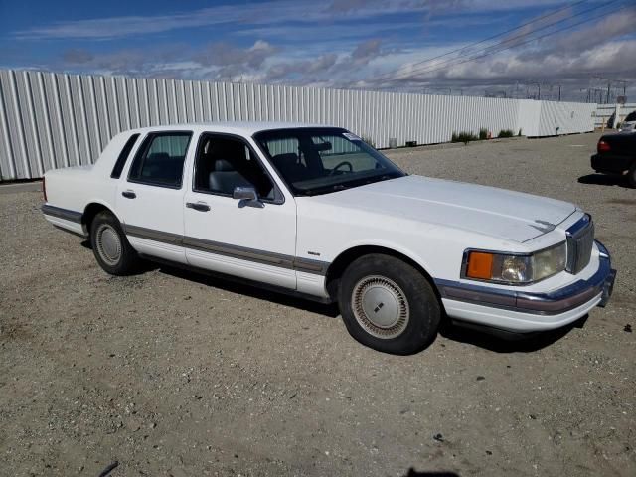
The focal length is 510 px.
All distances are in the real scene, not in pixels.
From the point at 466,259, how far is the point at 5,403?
300cm

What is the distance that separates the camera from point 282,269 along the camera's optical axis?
13.2 feet

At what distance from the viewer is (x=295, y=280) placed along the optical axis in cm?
398

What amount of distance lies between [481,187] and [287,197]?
1827 mm

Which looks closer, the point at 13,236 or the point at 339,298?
the point at 339,298

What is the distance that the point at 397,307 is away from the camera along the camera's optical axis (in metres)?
3.56

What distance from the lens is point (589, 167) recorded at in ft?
50.2

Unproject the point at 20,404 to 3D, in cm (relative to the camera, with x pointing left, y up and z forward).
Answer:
(184, -103, 317)

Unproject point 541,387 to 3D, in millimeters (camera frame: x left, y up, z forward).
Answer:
(-1429, -952, 3291)

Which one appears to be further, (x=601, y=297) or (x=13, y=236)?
(x=13, y=236)

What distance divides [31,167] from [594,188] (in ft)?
41.2

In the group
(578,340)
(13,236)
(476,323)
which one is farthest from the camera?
(13,236)

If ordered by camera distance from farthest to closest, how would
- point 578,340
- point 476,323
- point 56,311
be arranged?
point 56,311
point 578,340
point 476,323

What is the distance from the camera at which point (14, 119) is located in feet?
36.7

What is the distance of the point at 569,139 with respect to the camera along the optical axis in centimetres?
3250

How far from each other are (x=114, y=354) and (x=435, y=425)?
236 centimetres

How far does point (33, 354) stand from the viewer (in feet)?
12.5

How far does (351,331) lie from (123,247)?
106 inches

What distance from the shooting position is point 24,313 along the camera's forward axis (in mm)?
4559

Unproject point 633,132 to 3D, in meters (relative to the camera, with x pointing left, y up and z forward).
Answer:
(-6.88, 2.31, 11.20)

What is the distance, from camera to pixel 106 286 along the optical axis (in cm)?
521

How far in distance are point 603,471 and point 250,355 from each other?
2.29 metres
